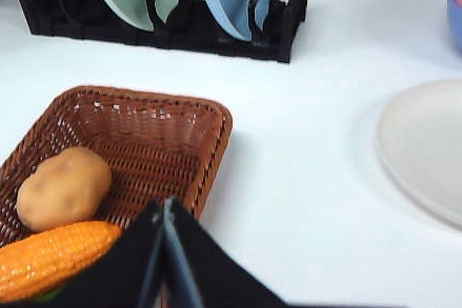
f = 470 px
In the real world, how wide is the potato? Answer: 8.2cm, roughly.
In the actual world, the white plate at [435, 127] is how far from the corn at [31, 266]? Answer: Just about 40.8cm.
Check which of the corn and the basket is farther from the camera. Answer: The basket lies farther out.
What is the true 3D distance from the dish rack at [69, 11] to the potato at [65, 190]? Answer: About 38.0cm, straight-line.
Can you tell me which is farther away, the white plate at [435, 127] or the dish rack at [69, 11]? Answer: My answer is the dish rack.
